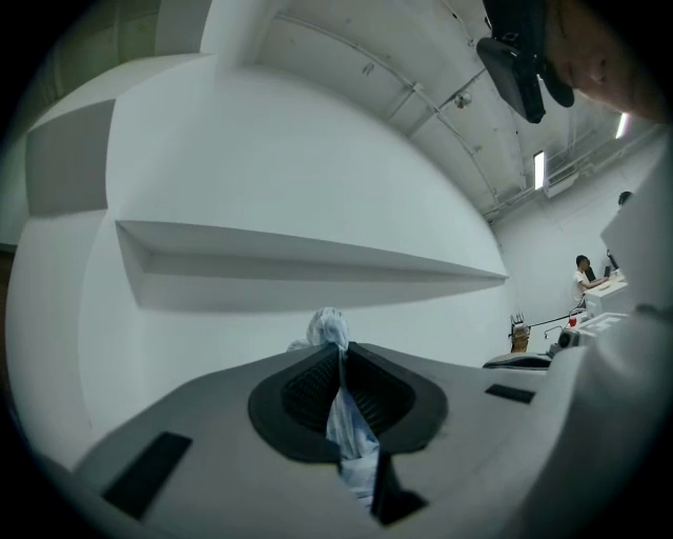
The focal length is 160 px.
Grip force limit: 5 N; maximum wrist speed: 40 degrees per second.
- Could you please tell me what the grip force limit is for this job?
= 5 N
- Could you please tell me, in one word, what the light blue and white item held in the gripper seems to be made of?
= Fabric
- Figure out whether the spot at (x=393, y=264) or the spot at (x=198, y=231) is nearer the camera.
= spot at (x=198, y=231)
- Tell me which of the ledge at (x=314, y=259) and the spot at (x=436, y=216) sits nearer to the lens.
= ledge at (x=314, y=259)
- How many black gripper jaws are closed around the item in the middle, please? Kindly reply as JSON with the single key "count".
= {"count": 2}
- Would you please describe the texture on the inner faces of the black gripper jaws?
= Ridged, with fine parallel lines
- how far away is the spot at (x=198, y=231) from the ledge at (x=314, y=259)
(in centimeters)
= 28.8
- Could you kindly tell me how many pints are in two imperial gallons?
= 16 pints
